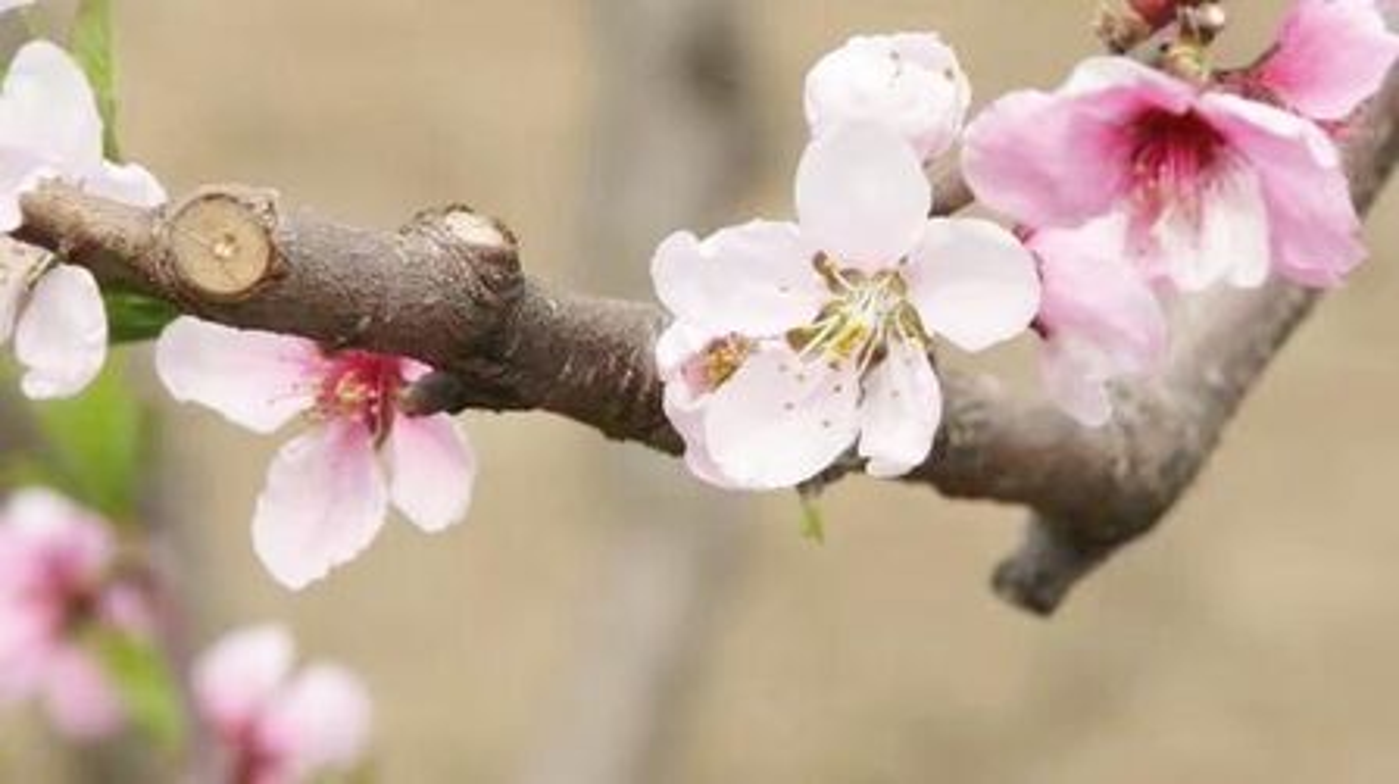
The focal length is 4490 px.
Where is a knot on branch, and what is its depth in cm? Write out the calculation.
Location: (220, 245)
Opposite edges: (170, 285), (276, 201)
Size in the image = √((276 - 170)² + (285 - 201)²) = 135 px
Physical size ≈ 1.3 cm
Depth = focal length × physical size / size in the image = 4490 × 1.3 / 135 = 43.2 cm
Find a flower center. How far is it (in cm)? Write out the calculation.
Location: (860, 317)
Opposite edges: (788, 338), (907, 301)
Size in the image = √((907 - 788)² + (338 - 301)²) = 125 px
Physical size ≈ 1.3 cm
Depth = focal length × physical size / size in the image = 4490 × 1.3 / 125 = 46.7 cm
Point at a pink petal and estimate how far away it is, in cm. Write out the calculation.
Location: (1066, 142)
Opposite edges: (978, 195), (1172, 79)
Size in the image = √((1172 - 978)² + (195 - 79)²) = 226 px
Physical size ≈ 2.2 cm
Depth = focal length × physical size / size in the image = 4490 × 2.2 / 226 = 43.7 cm
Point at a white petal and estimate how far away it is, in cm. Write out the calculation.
Location: (741, 279)
Opposite edges: (654, 276), (825, 292)
Size in the image = √((825 - 654)² + (292 - 276)²) = 172 px
Physical size ≈ 1.7 cm
Depth = focal length × physical size / size in the image = 4490 × 1.7 / 172 = 44.4 cm
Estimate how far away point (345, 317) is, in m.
0.436
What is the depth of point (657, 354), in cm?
46.1
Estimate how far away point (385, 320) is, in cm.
44.0
